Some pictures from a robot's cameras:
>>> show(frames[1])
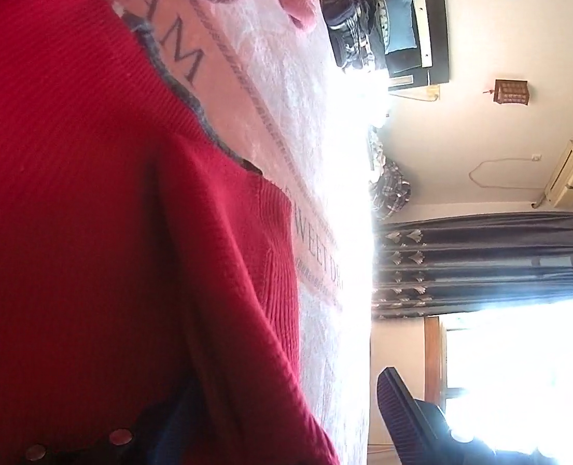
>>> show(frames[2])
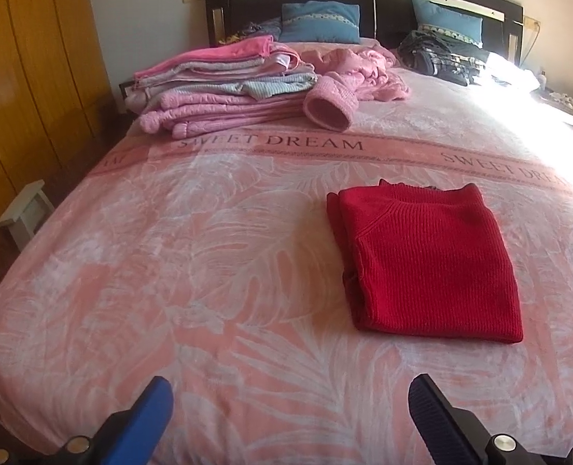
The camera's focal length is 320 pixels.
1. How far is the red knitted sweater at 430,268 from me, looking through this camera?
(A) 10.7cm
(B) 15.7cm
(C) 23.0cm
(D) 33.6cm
(D)
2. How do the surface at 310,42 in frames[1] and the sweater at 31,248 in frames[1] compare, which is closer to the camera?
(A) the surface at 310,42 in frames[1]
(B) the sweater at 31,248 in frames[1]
(B)
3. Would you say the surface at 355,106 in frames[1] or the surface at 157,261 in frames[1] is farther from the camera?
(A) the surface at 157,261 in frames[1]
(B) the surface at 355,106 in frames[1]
(B)
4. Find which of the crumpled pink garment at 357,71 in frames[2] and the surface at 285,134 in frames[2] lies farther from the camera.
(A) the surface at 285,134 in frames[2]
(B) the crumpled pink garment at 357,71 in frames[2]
(B)
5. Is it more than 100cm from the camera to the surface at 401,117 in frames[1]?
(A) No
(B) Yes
(B)
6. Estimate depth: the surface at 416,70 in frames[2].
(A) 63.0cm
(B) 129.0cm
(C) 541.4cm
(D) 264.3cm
(B)
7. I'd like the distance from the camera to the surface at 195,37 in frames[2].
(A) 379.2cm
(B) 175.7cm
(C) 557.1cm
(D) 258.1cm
(B)
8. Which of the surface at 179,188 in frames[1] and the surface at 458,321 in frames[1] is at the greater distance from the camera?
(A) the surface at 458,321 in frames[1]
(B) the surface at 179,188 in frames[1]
(A)
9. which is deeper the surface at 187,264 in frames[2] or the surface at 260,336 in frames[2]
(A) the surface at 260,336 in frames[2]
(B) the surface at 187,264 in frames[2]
(B)
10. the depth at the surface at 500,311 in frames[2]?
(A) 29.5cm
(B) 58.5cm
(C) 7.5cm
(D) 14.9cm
(A)
